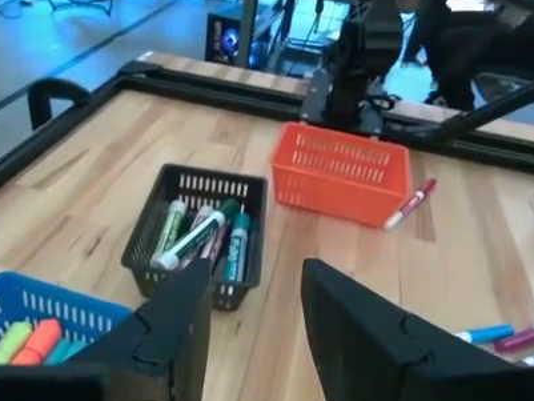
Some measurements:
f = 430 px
[request] If the blue-capped marker at x=493, y=335 were pushed sideways toward the image's nearest edge, would it go left or right?
[reply] right
[request] Which side of the blue-capped marker at x=493, y=335 do I nudge, right or left, so it ends up farther from the middle of the image?
[reply] left
